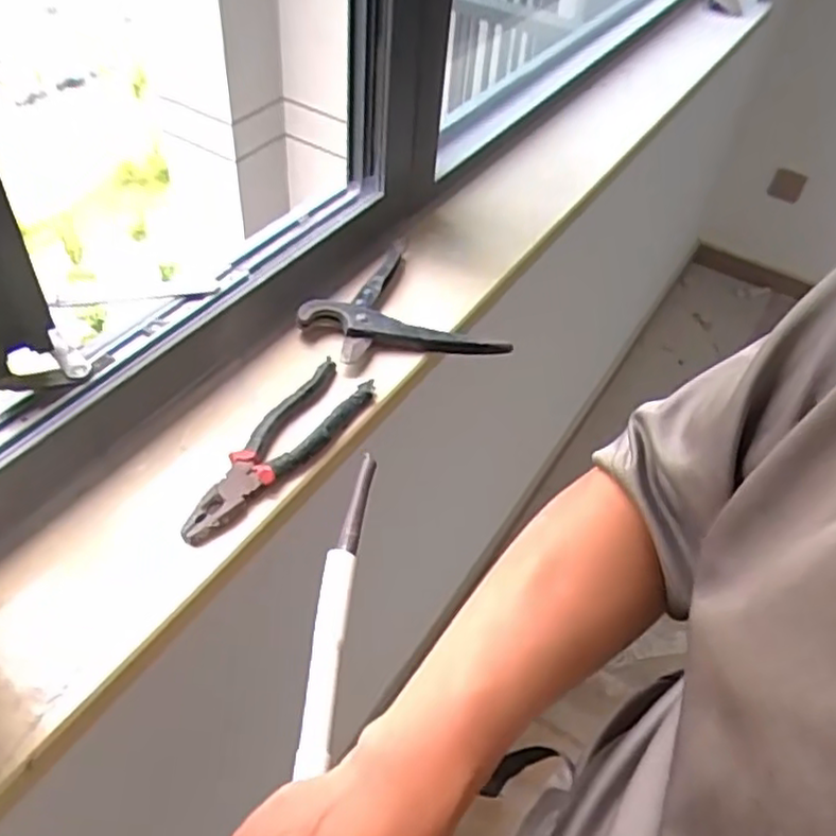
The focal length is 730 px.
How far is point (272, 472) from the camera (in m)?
0.554
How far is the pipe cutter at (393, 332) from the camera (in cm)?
67.6
